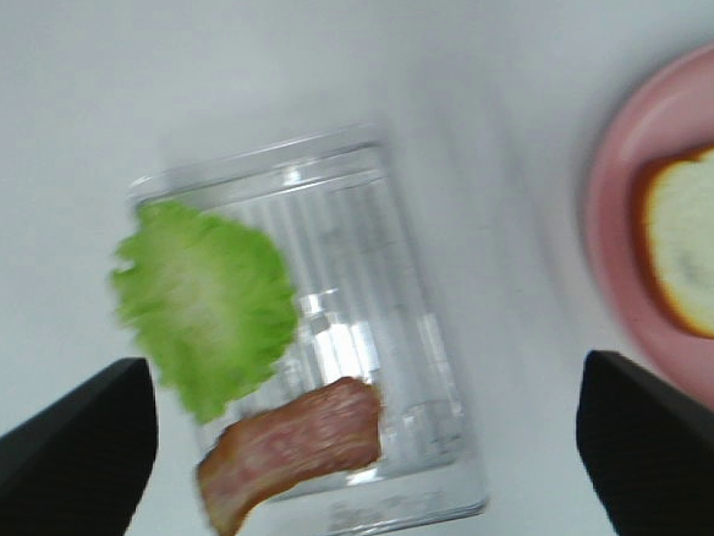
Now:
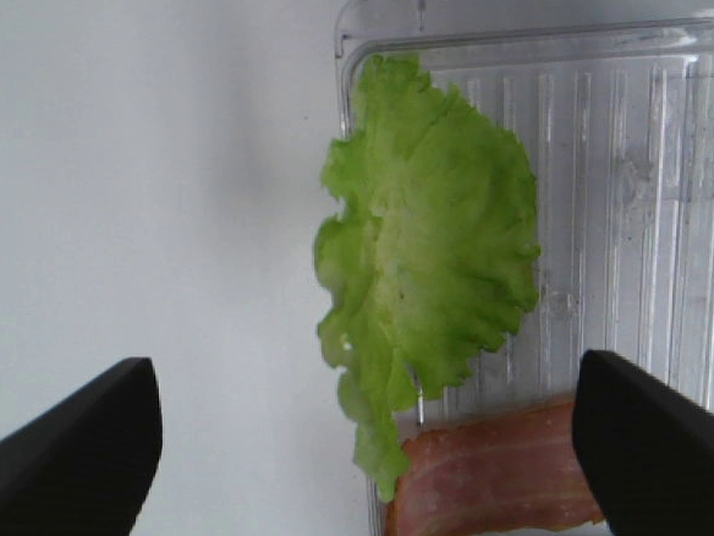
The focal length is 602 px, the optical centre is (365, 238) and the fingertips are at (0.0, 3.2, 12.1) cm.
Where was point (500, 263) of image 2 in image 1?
[270, 302]
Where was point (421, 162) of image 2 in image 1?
[204, 252]
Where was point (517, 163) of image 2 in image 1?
[267, 246]
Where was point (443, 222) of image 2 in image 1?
[230, 282]
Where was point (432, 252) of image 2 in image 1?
[228, 301]
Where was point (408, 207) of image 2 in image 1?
[203, 276]
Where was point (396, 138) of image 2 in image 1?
[182, 240]
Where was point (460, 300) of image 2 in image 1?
[252, 327]
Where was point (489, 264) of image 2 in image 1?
[264, 304]
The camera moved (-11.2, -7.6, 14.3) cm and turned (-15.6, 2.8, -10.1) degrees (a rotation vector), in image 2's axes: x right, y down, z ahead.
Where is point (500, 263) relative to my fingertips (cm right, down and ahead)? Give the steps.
Same point in image 1: (270, 302)
Lens distortion: small
Corrected for the turn = (270, 302) rotated by (15.6, -2.8, 10.1) degrees = (243, 117)
Parallax in x = 243 - 500 = -257 px
Pixels from centre = 243 - 365 = -122 px
Depth = (focal length * move right - pixels from centre * move ahead) / parallax = (602 * (-11.2) - (-122) * 14.3) / (-257) = (-6742.4 - (-1744.6)) / (-257) = -4997.8 / (-257) = 19.4 cm
Right of the camera = (x - centre x) * depth / focal length = (500 - 365) * 19.4 / 602 = 4.4 cm
Down from the camera = (y - centre y) * depth / focal length = (263 - 238) * 19.4 / 602 = 0.8 cm
Offset = (right, down, depth) - fingertips = (4.4, 0.8, 19.4) - (0.0, 3.2, 12.1) = (4.4, -2.4, 7.3) cm
Between the fingers? no
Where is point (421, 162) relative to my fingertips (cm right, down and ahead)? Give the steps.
Same point in image 1: (204, 252)
Lens distortion: small
Corrected for the turn = (204, 252) rotated by (15.6, -2.8, 10.1) degrees = (180, 51)
Parallax in x = 180 - 421 = -241 px
Pixels from centre = 180 - 365 = -185 px
Depth = (focal length * move right - pixels from centre * move ahead) / parallax = (602 * (-11.2) - (-185) * 14.3) / (-241) = (-6742.4 - (-2645.5)) / (-241) = -4096.9 / (-241) = 17.0 cm
Right of the camera = (x - centre x) * depth / focal length = (421 - 365) * 17.0 / 602 = 1.6 cm
Down from the camera = (y - centre y) * depth / focal length = (162 - 238) * 17.0 / 602 = -2.1 cm
Offset = (right, down, depth) - fingertips = (1.6, -2.1, 17.0) - (0.0, 3.2, 12.1) = (1.6, -5.3, 4.9) cm
Between the fingers? no
